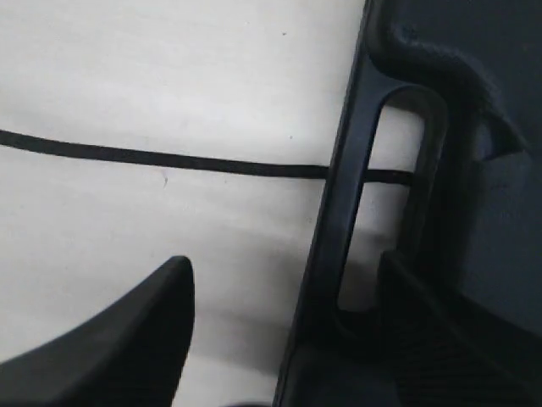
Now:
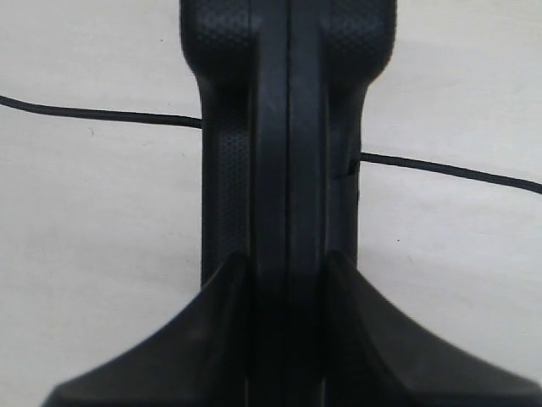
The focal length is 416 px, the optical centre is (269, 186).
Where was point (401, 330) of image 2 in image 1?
on the gripper
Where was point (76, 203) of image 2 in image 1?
hidden
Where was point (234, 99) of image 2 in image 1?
moved
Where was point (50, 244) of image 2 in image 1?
hidden
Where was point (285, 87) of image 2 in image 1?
moved
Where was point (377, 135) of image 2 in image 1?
out of view
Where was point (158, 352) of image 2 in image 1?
on the gripper
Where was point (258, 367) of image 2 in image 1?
moved
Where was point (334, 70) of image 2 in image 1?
moved
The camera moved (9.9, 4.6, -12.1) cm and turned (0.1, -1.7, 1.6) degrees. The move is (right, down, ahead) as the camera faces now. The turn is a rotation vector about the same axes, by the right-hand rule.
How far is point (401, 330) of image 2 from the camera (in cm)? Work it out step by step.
Match in image 1: it moves with the camera, so can't triangulate
Depth by eye ≈ 7.5 cm
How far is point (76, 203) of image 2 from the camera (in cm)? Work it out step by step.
Match in image 1: hidden, so can't triangulate
Depth by eye ≈ 32.7 cm
